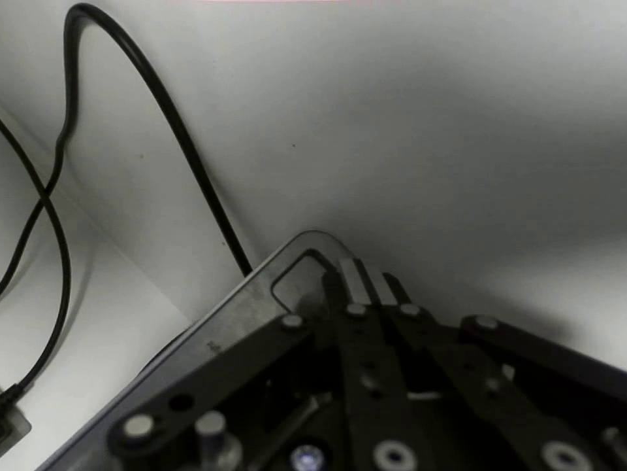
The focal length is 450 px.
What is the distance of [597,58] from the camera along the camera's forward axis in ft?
0.36

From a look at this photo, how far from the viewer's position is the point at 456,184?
0.15 metres

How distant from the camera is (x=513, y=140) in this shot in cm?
13.5

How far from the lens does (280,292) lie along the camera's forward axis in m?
0.17

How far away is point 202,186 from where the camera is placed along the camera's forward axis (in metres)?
0.25

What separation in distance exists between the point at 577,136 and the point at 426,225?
60mm

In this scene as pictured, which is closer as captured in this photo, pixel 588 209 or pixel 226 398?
pixel 226 398

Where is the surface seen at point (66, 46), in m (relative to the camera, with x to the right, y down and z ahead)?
(-0.147, -0.113, 0.253)

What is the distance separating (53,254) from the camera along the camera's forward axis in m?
0.42

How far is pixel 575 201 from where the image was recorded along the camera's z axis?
13.5 cm

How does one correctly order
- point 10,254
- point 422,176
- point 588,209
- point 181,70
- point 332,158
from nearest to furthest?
point 588,209, point 422,176, point 332,158, point 181,70, point 10,254

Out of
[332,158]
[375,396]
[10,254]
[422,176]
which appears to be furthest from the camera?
[10,254]

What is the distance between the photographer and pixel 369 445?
0.07 metres

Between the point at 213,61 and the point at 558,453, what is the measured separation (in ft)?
0.59

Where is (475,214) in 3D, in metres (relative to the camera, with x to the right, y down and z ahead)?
(0.054, -0.007, 0.158)

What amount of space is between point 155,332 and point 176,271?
89 millimetres

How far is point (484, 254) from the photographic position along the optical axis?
0.17 meters

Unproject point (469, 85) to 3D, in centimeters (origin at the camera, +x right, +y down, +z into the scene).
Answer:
(4.4, -4.3, 13.3)

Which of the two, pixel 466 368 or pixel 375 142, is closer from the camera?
pixel 466 368

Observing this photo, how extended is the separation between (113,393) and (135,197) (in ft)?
0.63

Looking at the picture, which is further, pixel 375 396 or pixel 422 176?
pixel 422 176

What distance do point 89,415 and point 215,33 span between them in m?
0.36
